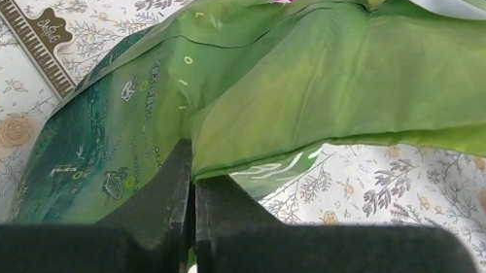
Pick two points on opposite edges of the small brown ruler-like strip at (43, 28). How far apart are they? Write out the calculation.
Real size: about 4.3 cm
Opposite edges: (20, 45), (59, 18)
Size in the image = sqrt((59 - 20)^2 + (45 - 18)^2) = 47 px
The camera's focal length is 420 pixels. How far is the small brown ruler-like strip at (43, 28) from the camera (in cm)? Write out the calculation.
Distance = focal length * real size / size in the image = 420 * 4.3 / 47 = 38.4 cm
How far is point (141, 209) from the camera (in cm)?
8.4
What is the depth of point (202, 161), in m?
0.10
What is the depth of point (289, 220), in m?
0.39
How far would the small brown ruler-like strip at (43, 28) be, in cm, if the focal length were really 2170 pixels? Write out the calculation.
Distance = focal length * real size / size in the image = 2170 * 4.3 / 47 = 198.5 cm
